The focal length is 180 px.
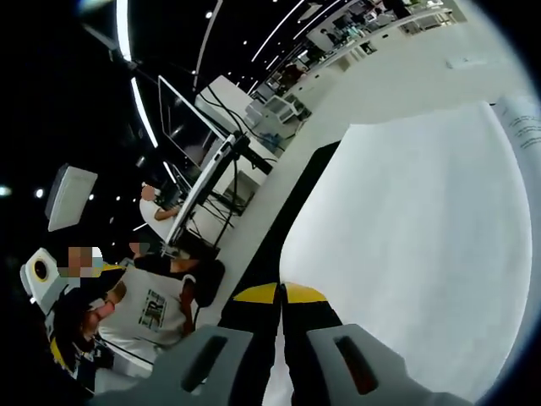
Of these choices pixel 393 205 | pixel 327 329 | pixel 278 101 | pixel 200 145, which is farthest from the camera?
pixel 278 101

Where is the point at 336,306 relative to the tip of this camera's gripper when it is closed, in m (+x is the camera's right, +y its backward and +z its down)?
(0.038, 0.016, 0.010)

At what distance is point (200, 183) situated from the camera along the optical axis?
1.059ft

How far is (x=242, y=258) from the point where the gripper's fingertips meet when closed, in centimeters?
16.5

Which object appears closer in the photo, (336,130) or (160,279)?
(336,130)

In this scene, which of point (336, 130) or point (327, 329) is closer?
point (327, 329)

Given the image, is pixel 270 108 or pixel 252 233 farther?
pixel 270 108

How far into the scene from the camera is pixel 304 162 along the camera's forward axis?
1.041 feet

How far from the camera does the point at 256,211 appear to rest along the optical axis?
354 millimetres

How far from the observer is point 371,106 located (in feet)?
0.80

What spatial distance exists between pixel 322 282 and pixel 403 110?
0.24 meters

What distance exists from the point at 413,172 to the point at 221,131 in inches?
13.83

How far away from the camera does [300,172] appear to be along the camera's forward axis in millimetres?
307

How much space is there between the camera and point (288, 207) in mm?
259

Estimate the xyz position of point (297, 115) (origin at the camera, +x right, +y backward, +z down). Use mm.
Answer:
(320, -2690, -1530)

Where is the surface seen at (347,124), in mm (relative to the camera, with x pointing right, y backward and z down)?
(123, -276, -146)

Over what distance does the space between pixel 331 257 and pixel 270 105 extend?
3260 mm

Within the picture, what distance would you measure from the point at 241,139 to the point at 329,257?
0.36 meters

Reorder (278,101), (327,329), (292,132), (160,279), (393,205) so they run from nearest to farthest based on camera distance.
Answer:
(327,329) → (393,205) → (160,279) → (278,101) → (292,132)

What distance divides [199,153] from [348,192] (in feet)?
1.57

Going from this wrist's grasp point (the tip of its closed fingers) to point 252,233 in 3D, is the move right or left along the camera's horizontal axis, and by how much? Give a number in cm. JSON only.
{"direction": "left", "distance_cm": 4.8}

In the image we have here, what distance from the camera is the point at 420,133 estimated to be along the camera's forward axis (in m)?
0.13

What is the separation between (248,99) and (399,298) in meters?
4.68

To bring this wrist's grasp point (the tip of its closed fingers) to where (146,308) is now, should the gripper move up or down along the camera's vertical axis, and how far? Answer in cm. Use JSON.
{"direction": "down", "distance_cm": 27.9}

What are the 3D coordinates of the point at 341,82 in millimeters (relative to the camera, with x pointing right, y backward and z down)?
(238, -515, -464)

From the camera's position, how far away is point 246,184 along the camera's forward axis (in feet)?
6.34

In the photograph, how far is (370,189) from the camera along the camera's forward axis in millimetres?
150
